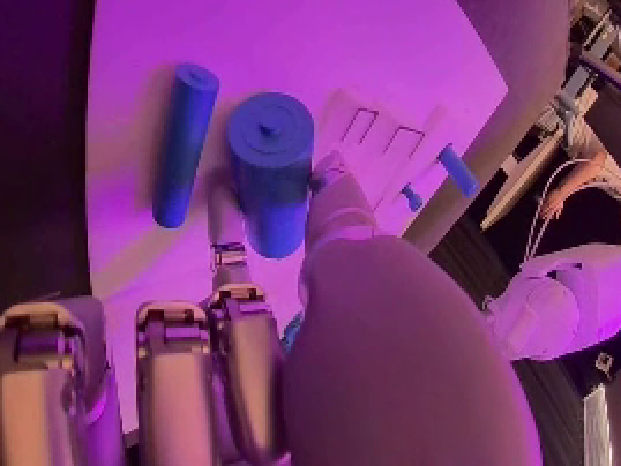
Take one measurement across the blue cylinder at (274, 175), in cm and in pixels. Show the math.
True size ≈ 2.7 cm
Endpoints: (234, 175), (308, 175)
Size in the image = 308 − 234 = 74 px
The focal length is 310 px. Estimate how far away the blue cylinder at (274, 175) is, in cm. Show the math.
Depth = focal length × true size / size in the image = 310 × 2.7 / 74 = 11.3 cm
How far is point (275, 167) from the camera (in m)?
0.106
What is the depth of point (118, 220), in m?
0.114
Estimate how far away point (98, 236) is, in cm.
11.2
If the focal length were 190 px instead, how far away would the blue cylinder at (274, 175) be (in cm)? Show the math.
Depth = focal length × true size / size in the image = 190 × 2.7 / 74 = 6.9 cm
